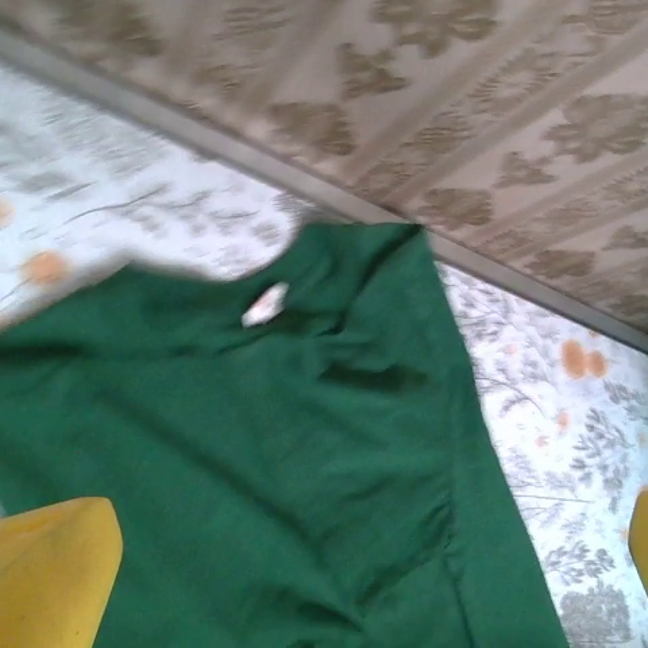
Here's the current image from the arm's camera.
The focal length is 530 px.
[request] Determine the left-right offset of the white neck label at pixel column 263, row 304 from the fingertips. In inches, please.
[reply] Left by 2.8 inches
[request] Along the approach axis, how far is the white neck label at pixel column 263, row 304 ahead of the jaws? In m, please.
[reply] Around 0.252 metres
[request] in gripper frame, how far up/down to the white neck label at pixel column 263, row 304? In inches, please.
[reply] Down by 2.7 inches
